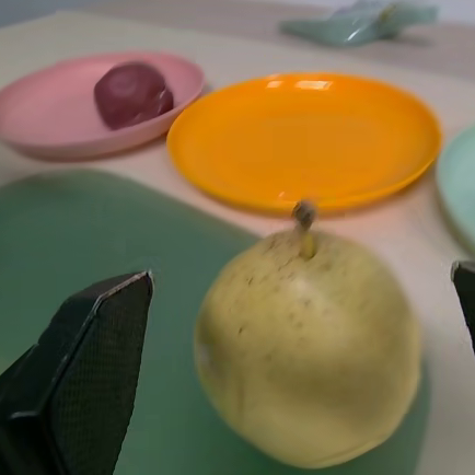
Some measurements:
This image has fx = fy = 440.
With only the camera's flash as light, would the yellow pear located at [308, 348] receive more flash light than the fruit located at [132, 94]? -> yes
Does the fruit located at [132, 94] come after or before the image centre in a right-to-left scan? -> after
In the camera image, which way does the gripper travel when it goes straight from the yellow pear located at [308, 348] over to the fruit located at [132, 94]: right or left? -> left
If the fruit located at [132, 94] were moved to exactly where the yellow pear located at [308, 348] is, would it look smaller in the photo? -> no
